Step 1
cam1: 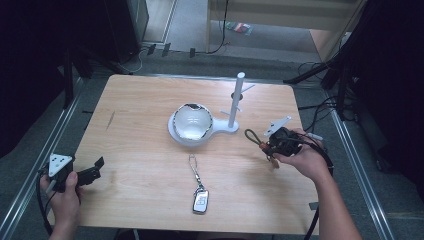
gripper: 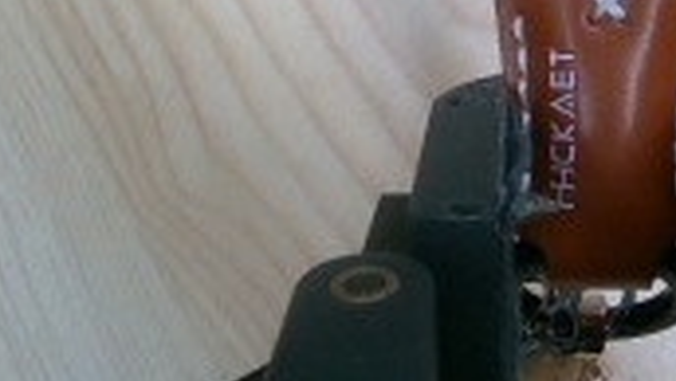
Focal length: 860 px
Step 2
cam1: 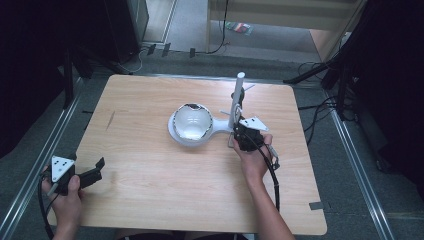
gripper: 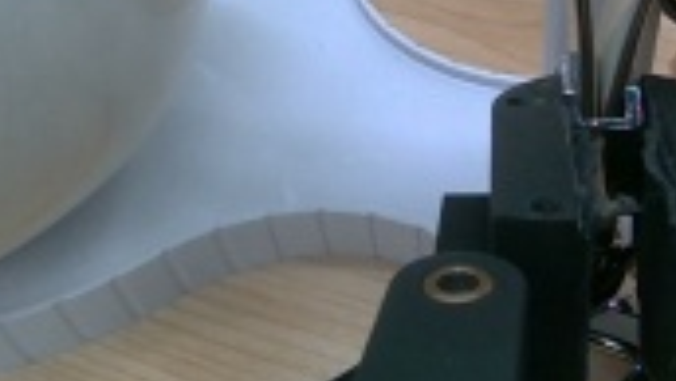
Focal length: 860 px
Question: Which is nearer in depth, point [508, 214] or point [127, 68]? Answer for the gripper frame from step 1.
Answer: point [508, 214]

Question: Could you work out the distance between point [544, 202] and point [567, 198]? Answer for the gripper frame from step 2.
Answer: about 0.1 inches

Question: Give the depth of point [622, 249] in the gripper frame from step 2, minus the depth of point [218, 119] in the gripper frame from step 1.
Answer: -3.2 inches

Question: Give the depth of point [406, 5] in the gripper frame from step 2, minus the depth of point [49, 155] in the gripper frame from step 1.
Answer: 2.3 inches

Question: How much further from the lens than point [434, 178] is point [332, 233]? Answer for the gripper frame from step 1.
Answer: about 3.5 inches

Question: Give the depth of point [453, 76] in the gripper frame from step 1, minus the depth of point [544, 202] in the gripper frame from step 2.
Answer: 3.6 inches

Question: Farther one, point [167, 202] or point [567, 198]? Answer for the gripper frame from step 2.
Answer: point [167, 202]

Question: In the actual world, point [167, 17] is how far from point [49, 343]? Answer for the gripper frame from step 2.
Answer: about 2.8 inches

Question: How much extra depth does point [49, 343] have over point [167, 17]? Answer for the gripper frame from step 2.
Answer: about 1.3 inches

